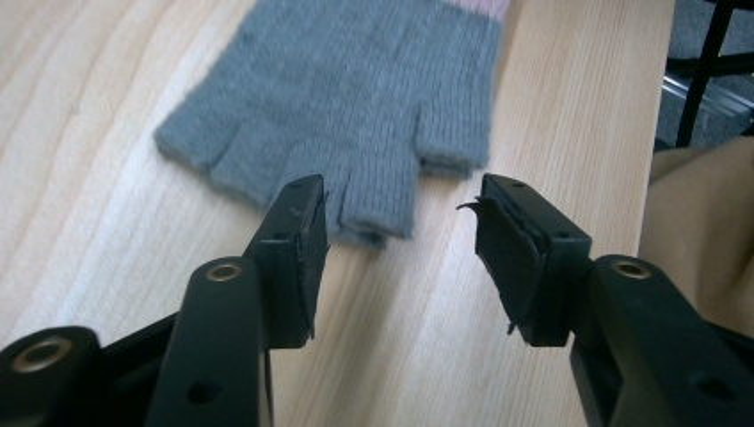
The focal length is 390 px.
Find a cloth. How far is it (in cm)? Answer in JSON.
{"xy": [344, 91], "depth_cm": 16.2}
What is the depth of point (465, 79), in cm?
17.1
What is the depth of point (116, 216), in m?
0.136
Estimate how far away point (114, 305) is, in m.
0.128
